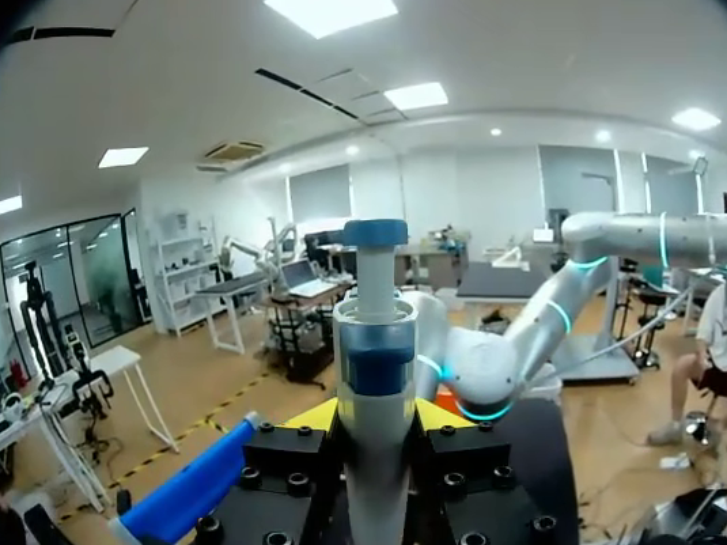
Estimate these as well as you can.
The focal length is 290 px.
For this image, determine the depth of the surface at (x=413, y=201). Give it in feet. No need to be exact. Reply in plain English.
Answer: It's 17 ft away.
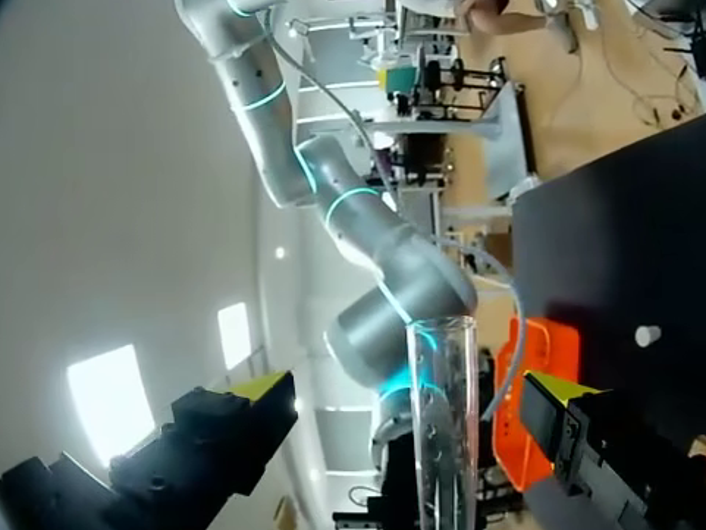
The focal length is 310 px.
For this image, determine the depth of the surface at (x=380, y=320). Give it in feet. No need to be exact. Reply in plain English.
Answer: It's 1 ft away.
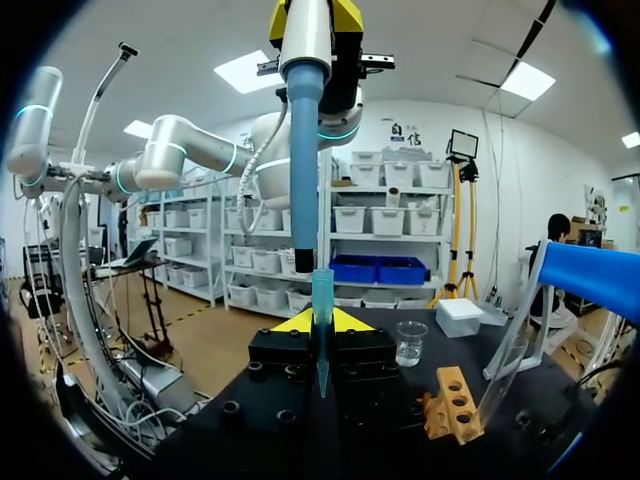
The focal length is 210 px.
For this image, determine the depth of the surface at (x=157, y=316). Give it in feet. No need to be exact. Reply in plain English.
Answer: It's 5 ft away.
